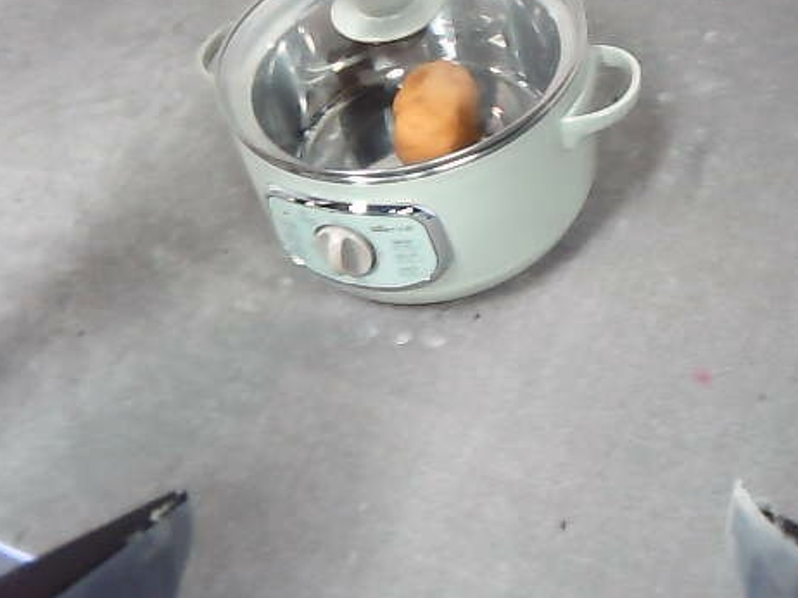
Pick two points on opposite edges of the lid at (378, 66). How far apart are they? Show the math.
Actual span ≈ 24.1 cm
Opposite edges: (217, 76), (582, 54)
Span in the image = sqrt((582 - 217)^2 + (76 - 54)^2) = 366 px
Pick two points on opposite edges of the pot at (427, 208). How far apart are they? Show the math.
Actual span ≈ 23.0 cm
Opposite edges: (259, 196), (588, 31)
Span in the image = sqrt((588 - 259)^2 + (196 - 31)^2) = 368 px
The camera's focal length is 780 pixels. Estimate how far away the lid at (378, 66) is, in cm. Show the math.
Distance from the camera = focal length * actual span / span in the image = 780 * 24.1 / 366 = 51.4 cm
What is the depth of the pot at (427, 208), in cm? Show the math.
Distance from the camera = focal length * actual span / span in the image = 780 * 23.0 / 368 = 48.8 cm
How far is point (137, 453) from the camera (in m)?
0.53
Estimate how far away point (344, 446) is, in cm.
50.7
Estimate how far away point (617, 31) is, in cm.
69.3
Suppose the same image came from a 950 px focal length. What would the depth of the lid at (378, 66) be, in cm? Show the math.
Distance from the camera = focal length * actual span / span in the image = 950 * 24.1 / 366 = 62.6 cm
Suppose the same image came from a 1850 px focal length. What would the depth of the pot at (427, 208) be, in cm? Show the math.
Distance from the camera = focal length * actual span / span in the image = 1850 * 23.0 / 368 = 115.6 cm
